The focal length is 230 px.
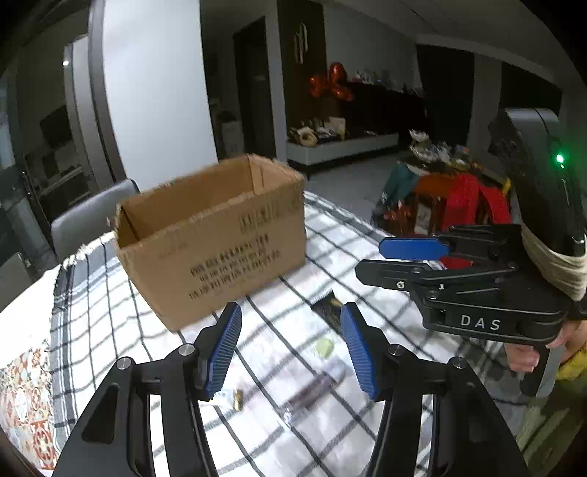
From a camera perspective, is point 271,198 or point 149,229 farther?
point 149,229

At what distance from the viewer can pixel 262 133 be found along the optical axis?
109.81 inches

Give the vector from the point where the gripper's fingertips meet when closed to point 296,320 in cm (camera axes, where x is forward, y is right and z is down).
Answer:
(15.5, 0.7, 5.7)

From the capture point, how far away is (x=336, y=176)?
7.950ft

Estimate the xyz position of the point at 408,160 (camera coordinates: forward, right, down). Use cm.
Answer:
(175.7, 108.7, -82.3)

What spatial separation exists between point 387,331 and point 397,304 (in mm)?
48

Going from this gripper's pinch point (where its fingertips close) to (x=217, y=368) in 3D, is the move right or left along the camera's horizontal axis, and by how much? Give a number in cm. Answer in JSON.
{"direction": "left", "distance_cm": 2.7}

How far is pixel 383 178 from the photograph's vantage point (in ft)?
7.797

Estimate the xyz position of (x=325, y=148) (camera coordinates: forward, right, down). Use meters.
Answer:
(2.277, 0.377, -1.106)

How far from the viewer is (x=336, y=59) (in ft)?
6.725

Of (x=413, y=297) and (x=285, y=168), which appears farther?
(x=285, y=168)

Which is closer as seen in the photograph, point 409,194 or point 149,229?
point 149,229

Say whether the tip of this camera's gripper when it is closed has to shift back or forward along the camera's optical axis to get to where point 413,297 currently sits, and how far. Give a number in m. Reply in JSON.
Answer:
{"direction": "back", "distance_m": 0.021}

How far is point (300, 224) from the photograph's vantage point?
30.3 cm

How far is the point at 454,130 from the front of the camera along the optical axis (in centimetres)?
287.9

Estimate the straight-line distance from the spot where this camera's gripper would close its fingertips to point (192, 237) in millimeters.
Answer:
138

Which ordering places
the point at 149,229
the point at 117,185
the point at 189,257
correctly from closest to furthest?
the point at 189,257, the point at 149,229, the point at 117,185

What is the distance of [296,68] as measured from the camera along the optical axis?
1.898 meters

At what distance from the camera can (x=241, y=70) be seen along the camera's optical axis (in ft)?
7.958

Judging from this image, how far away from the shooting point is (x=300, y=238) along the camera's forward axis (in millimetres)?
318

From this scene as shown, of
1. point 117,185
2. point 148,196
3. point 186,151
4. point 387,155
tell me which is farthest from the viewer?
point 387,155

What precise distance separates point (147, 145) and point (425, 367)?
143.8 cm

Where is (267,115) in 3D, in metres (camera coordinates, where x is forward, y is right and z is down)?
(2.514, -0.301, -1.716)

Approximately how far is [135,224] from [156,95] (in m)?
1.128

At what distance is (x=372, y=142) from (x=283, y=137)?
4.002 feet

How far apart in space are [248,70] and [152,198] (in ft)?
10.312

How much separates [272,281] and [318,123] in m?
2.605
